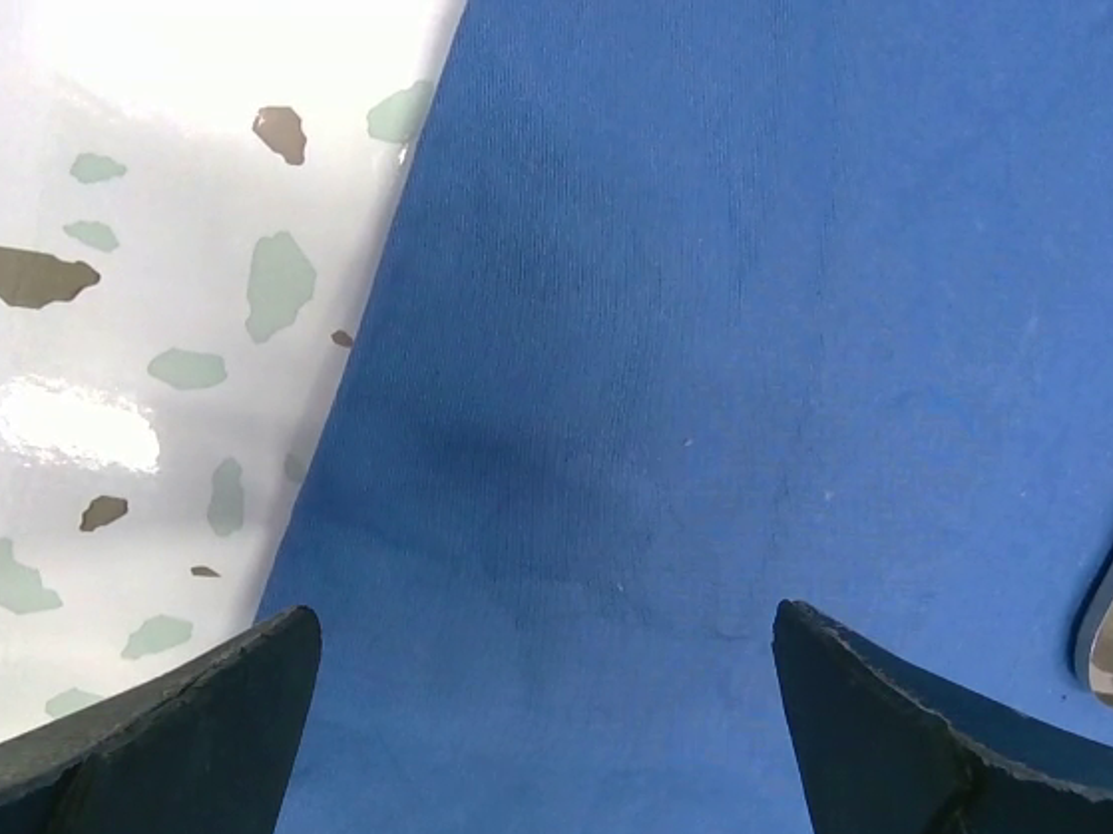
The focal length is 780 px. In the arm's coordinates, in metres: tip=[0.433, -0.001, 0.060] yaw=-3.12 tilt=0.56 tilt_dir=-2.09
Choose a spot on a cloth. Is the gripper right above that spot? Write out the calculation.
Cloth: pixel (769, 303)
Spot straight below the gripper: (501, 528)
Offset right in the picture ≈ 0.067 m
Offset up in the picture ≈ 0.051 m
Picture right, in the arm's axes = (cos(yaw), sin(yaw)) = (cos(-3.12), sin(-3.12)) = (-1.000, -0.022)
Picture up, in the arm's axes = (-sin(yaw), cos(yaw)) = (0.022, -1.000)
Move = offset right × picture right + offset up × picture up = 0.067 × (-1.000, -0.022) + 0.051 × (0.022, -1.000) = (-0.066, -0.052) m
New position = tip + move = (0.433, -0.001) + (-0.066, -0.052) = (0.367, -0.053) m
Distance to move = √((-0.066)² + (-0.052)²) = 0.084 m
Lined up (within 0.02 m)? 0.084 ≥ 0.02, so no
